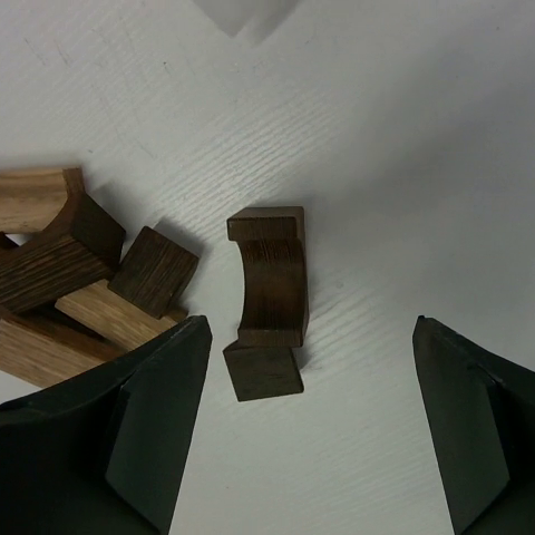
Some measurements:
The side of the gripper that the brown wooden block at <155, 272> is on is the left.
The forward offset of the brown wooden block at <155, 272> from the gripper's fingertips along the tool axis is 5.1 cm.
